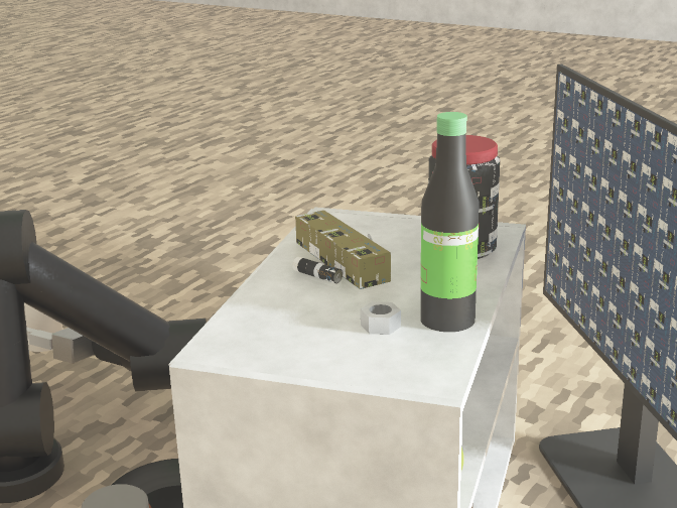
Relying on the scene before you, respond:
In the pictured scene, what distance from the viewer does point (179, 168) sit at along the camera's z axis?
275.3 cm

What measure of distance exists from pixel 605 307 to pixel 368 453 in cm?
53.9

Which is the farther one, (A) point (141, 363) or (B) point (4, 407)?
(A) point (141, 363)

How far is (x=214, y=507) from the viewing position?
1.077 metres

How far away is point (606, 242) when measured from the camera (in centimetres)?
136.6

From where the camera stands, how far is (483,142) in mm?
1237

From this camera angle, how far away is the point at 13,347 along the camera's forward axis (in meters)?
1.360

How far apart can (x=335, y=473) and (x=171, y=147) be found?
2064 millimetres

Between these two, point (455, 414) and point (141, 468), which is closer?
point (455, 414)

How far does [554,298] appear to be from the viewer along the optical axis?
157.2cm

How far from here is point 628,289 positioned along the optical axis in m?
1.317

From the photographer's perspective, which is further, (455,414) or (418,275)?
(418,275)

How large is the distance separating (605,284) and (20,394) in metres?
0.822

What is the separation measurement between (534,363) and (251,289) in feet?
2.282

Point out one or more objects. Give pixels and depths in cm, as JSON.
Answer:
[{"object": "nut", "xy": [380, 318], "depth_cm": 107.0}, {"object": "battery", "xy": [317, 269], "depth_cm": 120.6}, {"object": "bottle", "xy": [449, 233], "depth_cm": 103.5}, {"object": "box", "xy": [344, 249], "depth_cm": 119.9}]

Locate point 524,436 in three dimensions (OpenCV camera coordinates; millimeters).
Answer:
(279, 274, 1508)

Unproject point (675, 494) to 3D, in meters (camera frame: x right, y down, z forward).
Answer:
(0.452, 0.323, 1.357)

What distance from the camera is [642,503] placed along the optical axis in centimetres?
134.0
